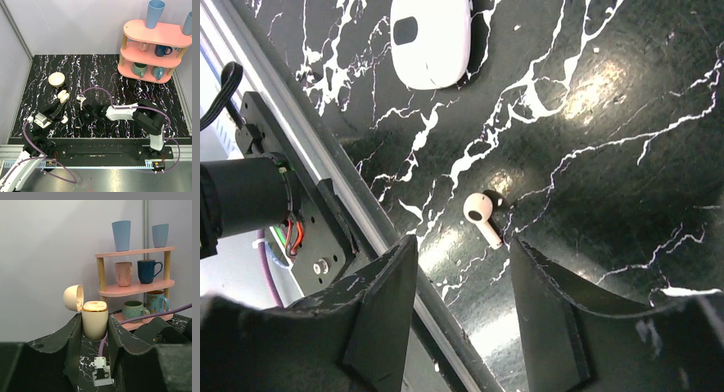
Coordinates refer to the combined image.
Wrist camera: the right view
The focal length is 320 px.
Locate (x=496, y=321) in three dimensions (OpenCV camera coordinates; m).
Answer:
(0.019, 0.073, 0.189)

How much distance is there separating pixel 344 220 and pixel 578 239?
188 millimetres

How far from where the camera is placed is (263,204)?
253 mm

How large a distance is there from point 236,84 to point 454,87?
19.4 centimetres

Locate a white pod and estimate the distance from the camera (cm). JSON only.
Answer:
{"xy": [479, 207], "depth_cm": 16.6}

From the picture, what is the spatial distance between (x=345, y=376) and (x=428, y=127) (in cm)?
14.9

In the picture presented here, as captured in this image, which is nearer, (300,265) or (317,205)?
(317,205)

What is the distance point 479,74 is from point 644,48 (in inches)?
2.97

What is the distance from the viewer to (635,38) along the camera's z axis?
0.404 ft

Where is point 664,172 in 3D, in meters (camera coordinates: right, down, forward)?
(0.079, -0.011, 0.126)

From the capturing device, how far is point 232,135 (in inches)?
14.08

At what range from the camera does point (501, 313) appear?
18.6 cm

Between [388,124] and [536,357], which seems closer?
[536,357]

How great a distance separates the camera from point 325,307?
0.070 metres

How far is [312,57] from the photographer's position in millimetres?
248

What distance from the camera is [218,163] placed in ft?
0.804

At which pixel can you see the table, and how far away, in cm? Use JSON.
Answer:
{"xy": [610, 163], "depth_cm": 13.7}

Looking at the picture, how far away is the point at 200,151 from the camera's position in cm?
41.1

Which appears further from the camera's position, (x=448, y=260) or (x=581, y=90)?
(x=448, y=260)
